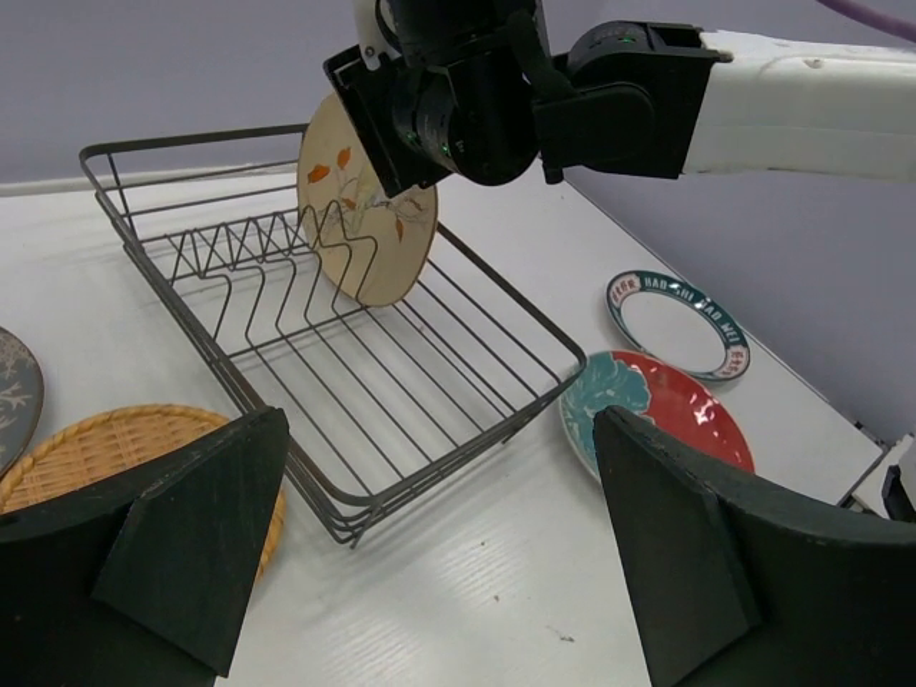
If the woven orange plate located at [106, 444] had to be moved to sit on the centre marker, should it go right or left? -> right
If the woven orange plate located at [106, 444] were pushed to the left in the image, would it end up nearer the photo's centre? -> no
